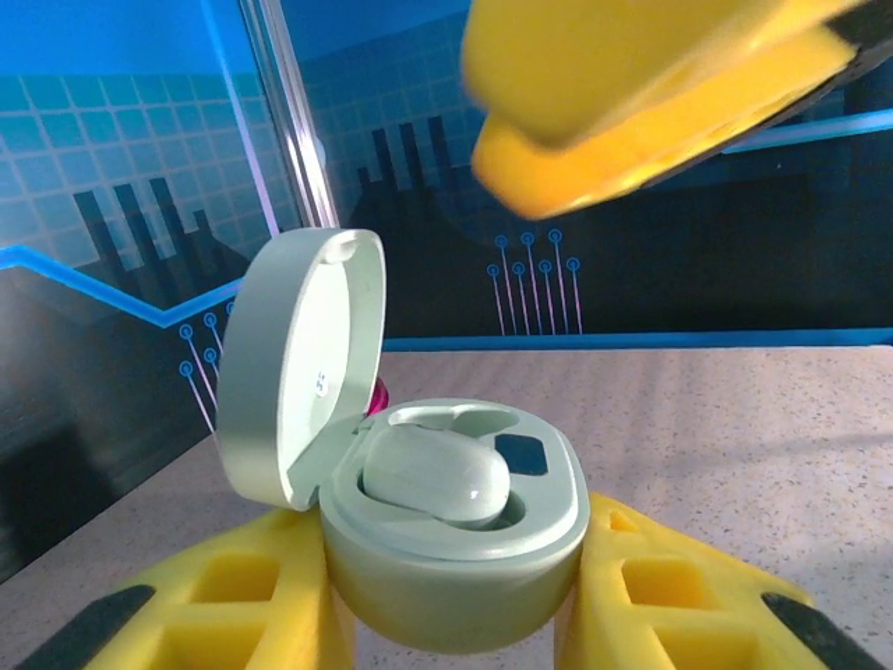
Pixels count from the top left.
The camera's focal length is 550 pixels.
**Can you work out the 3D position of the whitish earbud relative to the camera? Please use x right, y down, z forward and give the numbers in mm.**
(-1, 19, 73)

